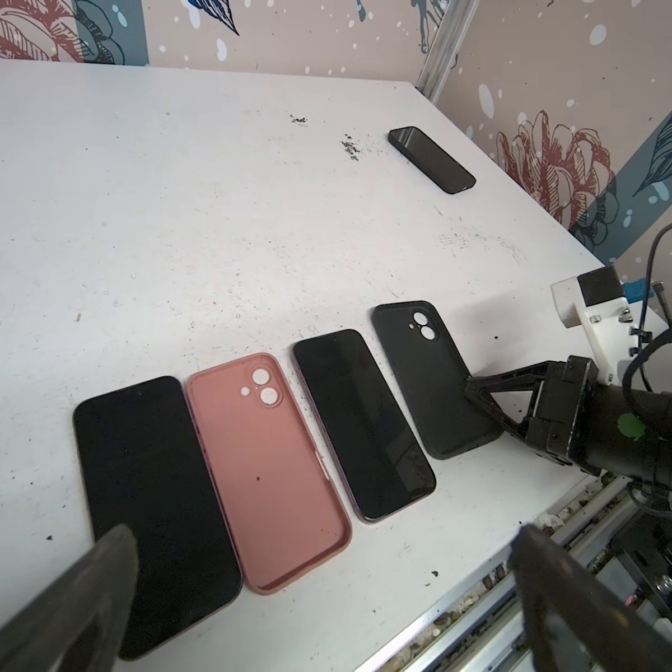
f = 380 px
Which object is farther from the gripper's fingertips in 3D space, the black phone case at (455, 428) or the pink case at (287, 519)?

The black phone case

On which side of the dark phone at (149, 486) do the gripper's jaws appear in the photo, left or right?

Right

